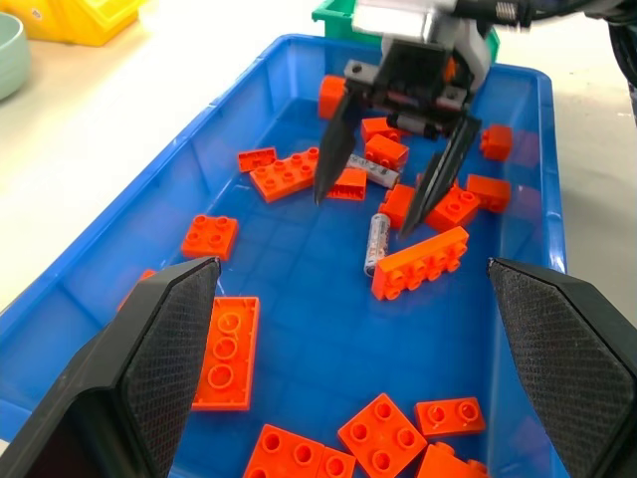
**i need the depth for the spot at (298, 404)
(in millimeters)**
197 mm.

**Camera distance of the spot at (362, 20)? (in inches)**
6.7 in.

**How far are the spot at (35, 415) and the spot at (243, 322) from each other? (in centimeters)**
16.4 cm.

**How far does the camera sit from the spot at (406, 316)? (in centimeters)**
22.7 cm.

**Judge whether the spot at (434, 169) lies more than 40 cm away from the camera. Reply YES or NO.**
NO.

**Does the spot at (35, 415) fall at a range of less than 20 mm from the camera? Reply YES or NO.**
NO.

